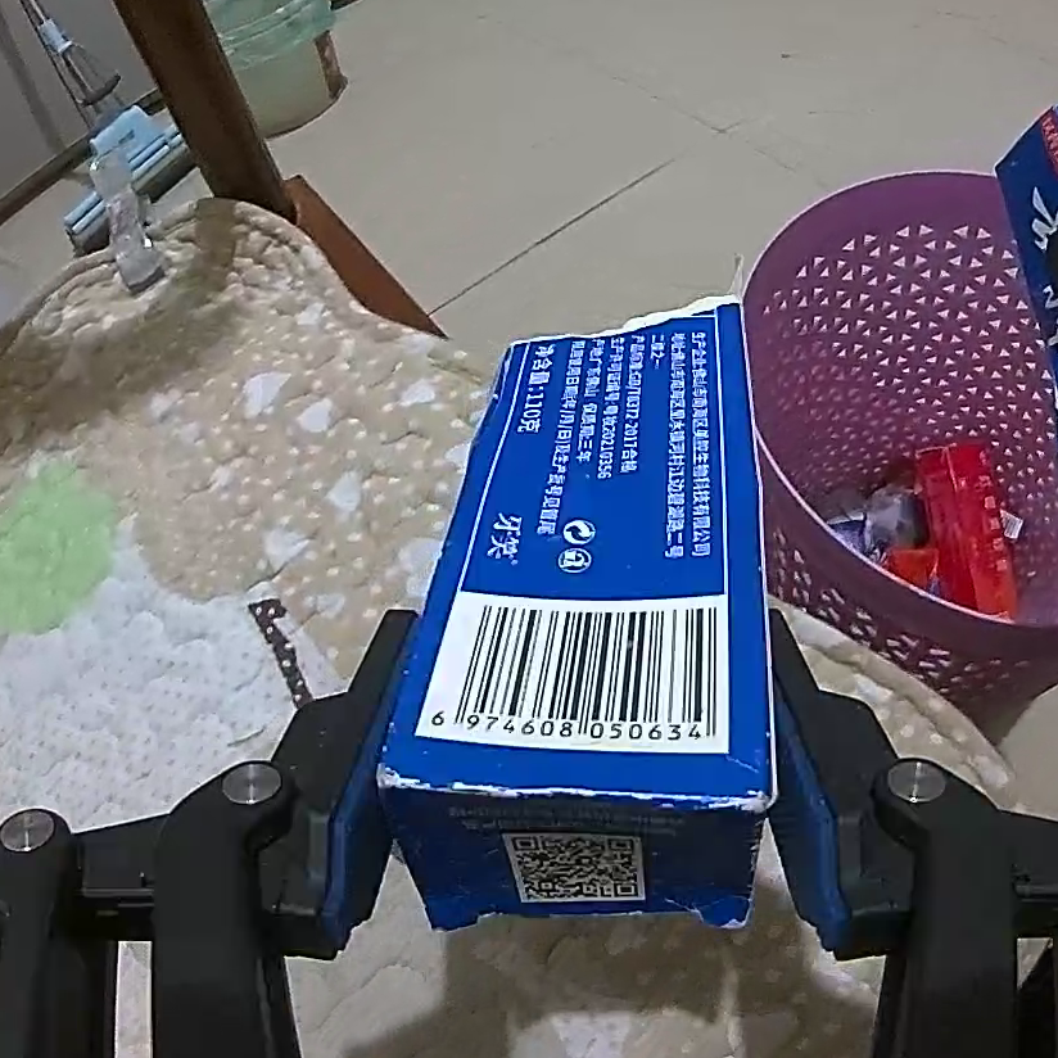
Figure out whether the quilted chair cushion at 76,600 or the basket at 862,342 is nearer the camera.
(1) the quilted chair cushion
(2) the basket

(1) the quilted chair cushion

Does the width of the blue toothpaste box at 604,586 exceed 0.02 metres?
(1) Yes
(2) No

(1) Yes

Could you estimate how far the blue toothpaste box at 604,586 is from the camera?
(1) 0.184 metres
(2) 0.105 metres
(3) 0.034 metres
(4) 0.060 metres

(2) 0.105 metres

